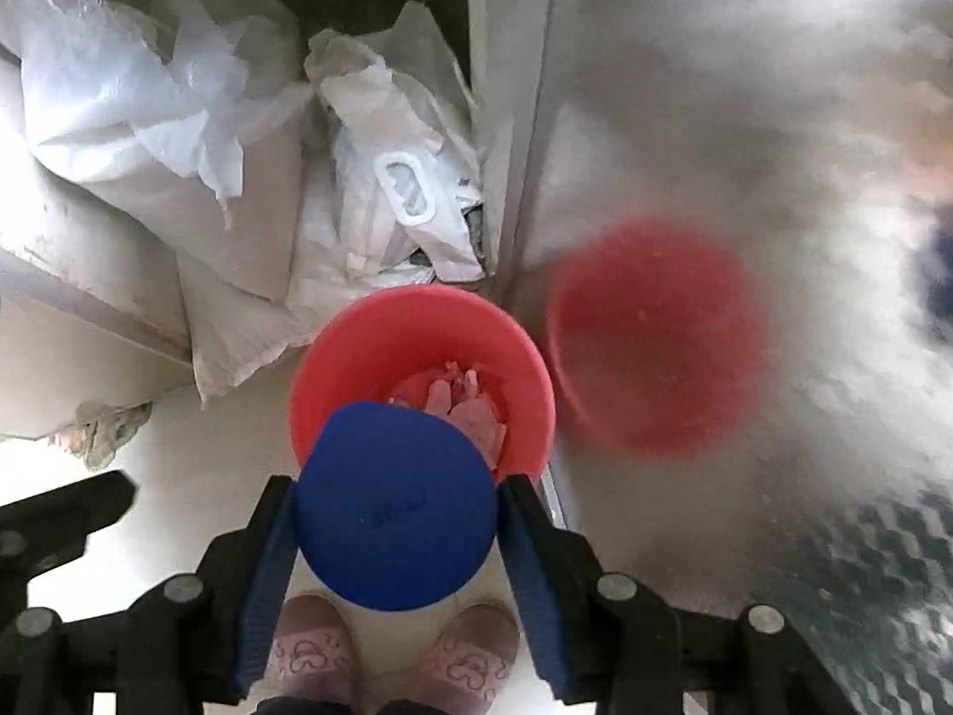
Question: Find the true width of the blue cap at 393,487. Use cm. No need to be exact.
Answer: 4 cm

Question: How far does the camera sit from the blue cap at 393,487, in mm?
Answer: 104 mm

